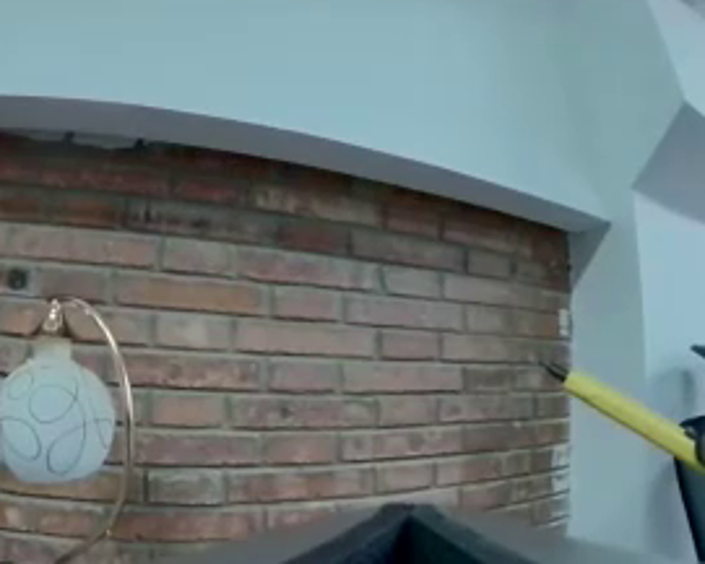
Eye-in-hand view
Let me know whether the spot at <105, 463> is farther from the camera than 0.3m.
Yes
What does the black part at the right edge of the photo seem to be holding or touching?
It seems to be holding a yellow stick-like object with a dark pointed tip.
Find the distance between the spot at <662, 430> and the camera. No need to be exact.
About 0.18m
Do you think the spot at <149, 97> or the spot at <357, 50> is closer to the camera?
The spot at <149, 97>
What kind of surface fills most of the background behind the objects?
A brick wall
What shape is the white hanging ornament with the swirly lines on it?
Round, like a ball
Verify: the spot at <638, 6> has smaller depth from the camera than the spot at <63, 336>.
No
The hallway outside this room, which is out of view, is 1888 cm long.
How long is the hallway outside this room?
1888 cm
